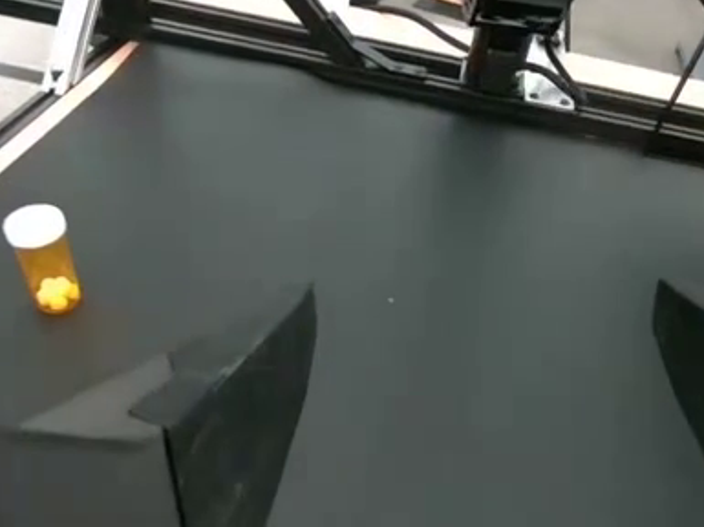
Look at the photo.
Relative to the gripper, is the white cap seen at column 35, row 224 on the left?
Yes.
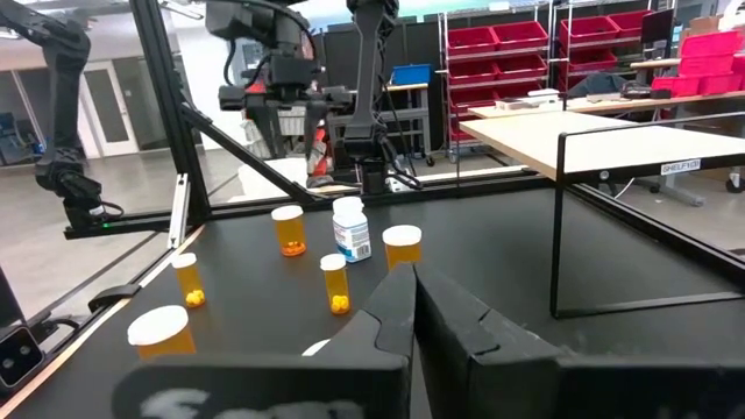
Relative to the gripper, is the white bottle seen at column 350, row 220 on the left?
Yes.
